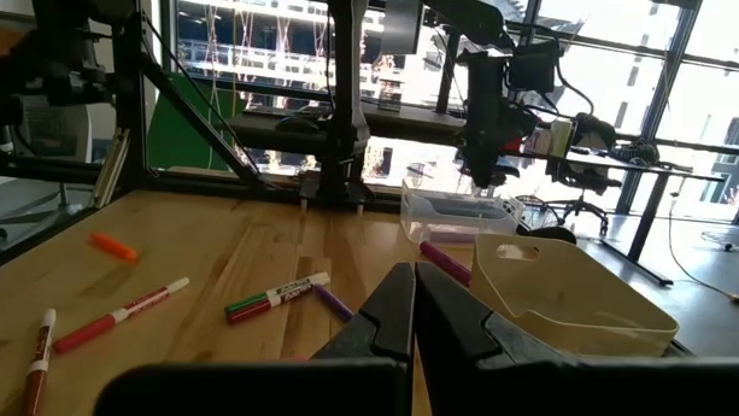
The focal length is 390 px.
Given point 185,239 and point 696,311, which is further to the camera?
point 696,311

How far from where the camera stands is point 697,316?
7.607 feet

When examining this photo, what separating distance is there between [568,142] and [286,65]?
2.318 meters

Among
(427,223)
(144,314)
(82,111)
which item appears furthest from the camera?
(82,111)

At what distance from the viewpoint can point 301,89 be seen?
11.188ft

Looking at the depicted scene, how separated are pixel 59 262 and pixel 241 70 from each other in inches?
128.62

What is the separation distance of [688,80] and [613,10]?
95.1 cm

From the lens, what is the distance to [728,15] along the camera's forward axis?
10.410 ft

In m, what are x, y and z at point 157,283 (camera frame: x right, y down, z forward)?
(-0.236, 0.085, 0.440)

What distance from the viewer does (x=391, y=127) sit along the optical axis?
1.140 meters

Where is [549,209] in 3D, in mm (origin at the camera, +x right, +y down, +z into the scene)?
(1606, 10, 3450)

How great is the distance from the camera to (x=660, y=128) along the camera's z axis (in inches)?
136.18

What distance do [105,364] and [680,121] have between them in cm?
443.6

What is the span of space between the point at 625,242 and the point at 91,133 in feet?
12.989

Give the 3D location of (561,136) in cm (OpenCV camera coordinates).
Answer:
(117.6, -43.7, 236.5)

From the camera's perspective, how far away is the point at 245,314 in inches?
15.62

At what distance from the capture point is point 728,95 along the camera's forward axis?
3.364 metres

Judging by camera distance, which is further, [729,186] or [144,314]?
[729,186]

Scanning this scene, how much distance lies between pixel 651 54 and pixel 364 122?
371.5 cm

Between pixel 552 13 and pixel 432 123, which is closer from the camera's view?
pixel 432 123

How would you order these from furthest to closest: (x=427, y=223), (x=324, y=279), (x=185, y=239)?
(x=427, y=223) → (x=185, y=239) → (x=324, y=279)

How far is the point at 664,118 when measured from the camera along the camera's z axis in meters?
3.435

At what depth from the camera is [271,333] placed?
0.384 meters
